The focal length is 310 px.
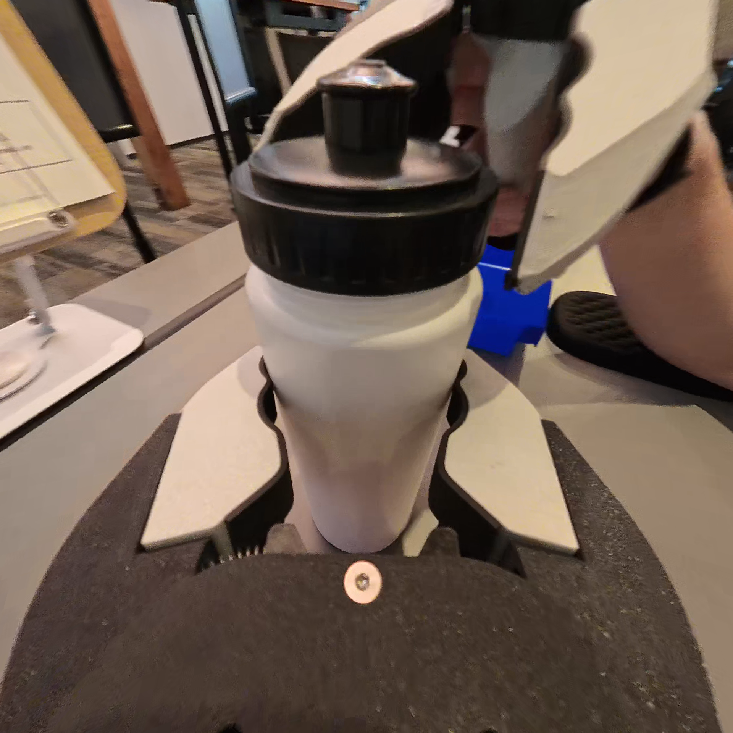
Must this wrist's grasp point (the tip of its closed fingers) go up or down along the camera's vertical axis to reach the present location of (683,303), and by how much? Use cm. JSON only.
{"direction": "up", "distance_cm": 4.1}

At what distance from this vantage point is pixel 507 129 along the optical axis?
11.7 centimetres

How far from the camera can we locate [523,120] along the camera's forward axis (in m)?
0.112

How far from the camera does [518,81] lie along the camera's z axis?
0.109 m

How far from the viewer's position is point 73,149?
0.250 m

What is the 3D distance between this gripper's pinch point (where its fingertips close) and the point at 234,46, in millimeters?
993

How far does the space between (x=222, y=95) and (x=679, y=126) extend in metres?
0.899

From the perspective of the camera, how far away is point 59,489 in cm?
22.9

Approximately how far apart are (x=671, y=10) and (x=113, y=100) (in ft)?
3.261

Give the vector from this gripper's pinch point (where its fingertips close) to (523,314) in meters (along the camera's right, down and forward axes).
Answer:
(0.147, -0.040, 0.140)

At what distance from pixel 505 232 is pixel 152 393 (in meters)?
0.324

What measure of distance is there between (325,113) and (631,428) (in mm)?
334

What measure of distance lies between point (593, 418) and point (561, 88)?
27.4 centimetres

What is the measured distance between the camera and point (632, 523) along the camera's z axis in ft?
0.206

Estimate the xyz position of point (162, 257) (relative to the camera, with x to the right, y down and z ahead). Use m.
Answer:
(-0.324, -0.173, 0.490)

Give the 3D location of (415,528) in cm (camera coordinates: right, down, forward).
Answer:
(3.3, 11.1, 21.1)

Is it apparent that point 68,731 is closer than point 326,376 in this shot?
Yes

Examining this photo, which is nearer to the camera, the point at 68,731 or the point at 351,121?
the point at 68,731

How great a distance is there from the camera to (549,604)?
0.156ft

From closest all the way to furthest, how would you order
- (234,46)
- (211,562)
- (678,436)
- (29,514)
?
1. (211,562)
2. (29,514)
3. (678,436)
4. (234,46)

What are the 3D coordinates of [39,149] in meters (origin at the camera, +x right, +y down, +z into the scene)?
(-0.250, -0.166, 0.235)

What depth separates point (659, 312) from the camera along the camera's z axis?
25.5cm

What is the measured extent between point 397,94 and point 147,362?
0.356 meters

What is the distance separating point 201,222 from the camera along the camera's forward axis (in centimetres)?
243.5

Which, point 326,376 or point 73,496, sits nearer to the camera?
point 326,376

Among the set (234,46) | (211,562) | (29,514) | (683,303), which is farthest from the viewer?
(234,46)

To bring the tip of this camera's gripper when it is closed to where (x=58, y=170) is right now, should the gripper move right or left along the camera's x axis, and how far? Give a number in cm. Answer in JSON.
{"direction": "left", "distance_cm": 24.3}
